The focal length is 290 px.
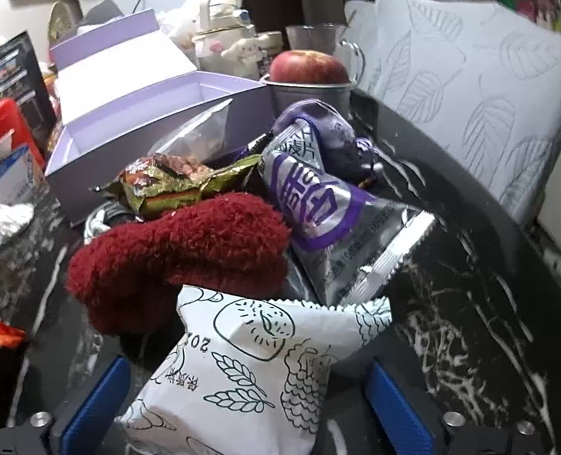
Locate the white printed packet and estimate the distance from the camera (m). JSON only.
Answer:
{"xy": [234, 393], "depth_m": 0.066}

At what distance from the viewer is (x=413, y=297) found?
141mm

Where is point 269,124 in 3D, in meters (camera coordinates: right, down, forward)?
(-0.009, -0.105, 0.287)

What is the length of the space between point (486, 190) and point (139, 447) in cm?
29.7

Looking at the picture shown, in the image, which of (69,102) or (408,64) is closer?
(69,102)

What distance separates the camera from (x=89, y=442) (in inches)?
2.27

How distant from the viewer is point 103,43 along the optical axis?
16.91 inches

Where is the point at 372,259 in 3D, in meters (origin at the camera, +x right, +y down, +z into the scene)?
(0.043, 0.014, 0.131)

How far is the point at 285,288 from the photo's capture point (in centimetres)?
15.3

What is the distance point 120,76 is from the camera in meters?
0.390

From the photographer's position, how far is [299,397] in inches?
3.16

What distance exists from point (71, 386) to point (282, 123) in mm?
210

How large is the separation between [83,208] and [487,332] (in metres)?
0.312

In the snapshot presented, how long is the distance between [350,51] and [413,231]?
29.7 centimetres

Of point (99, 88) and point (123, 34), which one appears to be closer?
point (99, 88)

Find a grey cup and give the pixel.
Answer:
(308, 96)

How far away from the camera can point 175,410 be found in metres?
0.065

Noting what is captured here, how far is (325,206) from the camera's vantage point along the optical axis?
13.5cm

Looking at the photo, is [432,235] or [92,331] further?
[432,235]
